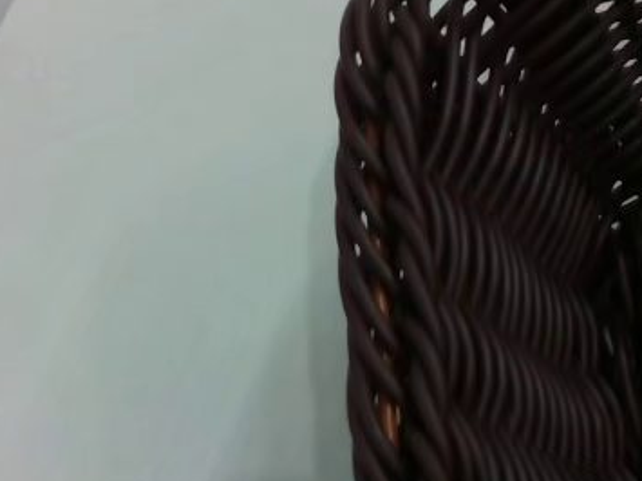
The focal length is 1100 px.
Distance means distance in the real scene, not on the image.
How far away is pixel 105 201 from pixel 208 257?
46 mm

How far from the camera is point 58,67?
1.312 feet

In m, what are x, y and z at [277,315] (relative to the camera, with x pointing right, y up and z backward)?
(-0.013, -0.023, -0.331)

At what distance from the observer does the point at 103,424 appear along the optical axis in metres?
0.33

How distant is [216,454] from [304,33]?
145 millimetres

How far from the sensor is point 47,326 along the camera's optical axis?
0.35m

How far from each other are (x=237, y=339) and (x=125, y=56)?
121mm

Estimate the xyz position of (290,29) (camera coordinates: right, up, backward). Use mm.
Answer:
(-11, 70, -374)

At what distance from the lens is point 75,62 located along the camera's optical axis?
15.70 inches

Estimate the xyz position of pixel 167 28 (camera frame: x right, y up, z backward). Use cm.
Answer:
(-5.4, 7.5, -39.1)

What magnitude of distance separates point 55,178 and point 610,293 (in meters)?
0.19

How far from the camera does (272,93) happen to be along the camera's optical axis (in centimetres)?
36.6

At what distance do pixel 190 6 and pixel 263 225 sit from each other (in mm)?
95

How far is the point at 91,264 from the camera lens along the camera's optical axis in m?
0.36

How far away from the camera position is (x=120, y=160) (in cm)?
37.2

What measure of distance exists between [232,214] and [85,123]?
0.235 feet

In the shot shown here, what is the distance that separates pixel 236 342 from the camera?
1.084 ft

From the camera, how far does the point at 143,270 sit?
351 millimetres
